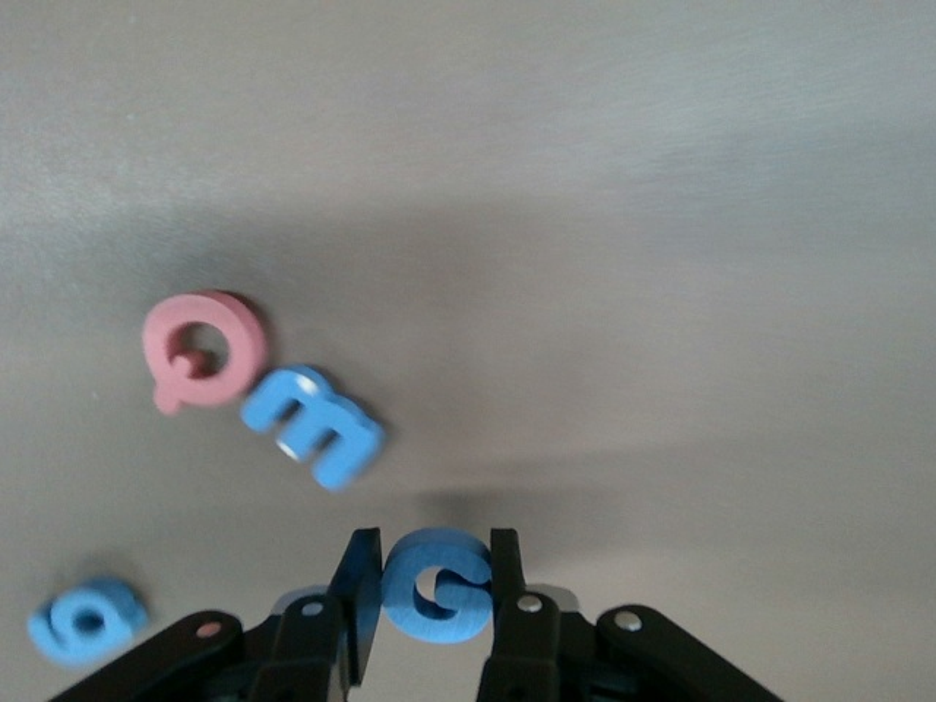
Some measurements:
teleop here, will the pink letter at (183,380) fit between the pads at 0.02 meters open?
A. No
B. Yes
A
